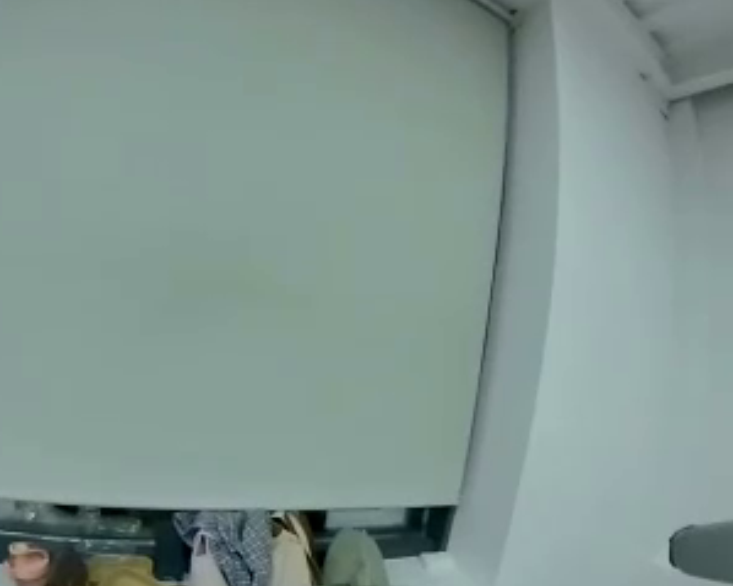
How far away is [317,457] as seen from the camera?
35.12 inches

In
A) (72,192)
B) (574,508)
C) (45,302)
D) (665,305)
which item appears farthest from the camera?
(665,305)

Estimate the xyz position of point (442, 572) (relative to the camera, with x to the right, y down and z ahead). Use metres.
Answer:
(0.265, 0.895, 0.965)

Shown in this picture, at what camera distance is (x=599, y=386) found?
3.789 feet

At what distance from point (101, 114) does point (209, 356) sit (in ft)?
2.133

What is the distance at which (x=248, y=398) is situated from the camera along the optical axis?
2.752 feet

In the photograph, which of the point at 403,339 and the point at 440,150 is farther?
the point at 440,150

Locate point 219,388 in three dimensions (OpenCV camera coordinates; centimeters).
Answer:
(-34.7, 21.1, 81.1)

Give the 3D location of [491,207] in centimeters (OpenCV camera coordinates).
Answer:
(42.8, -30.8, 130.1)

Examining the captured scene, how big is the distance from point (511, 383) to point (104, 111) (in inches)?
52.37

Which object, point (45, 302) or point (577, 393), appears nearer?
point (45, 302)

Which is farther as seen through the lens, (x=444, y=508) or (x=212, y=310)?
(x=444, y=508)

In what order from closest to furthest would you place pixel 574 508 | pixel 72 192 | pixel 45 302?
pixel 45 302, pixel 72 192, pixel 574 508

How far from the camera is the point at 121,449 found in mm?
685

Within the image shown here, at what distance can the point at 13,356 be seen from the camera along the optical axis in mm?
616

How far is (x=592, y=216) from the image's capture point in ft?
4.081

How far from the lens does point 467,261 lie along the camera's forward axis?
1214 millimetres

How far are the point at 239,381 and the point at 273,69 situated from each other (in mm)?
843

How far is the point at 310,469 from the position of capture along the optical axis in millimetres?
877

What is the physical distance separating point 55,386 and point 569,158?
1.620m

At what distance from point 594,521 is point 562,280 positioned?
90.7cm

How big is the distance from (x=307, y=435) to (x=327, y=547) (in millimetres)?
347

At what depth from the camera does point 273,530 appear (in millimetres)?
720
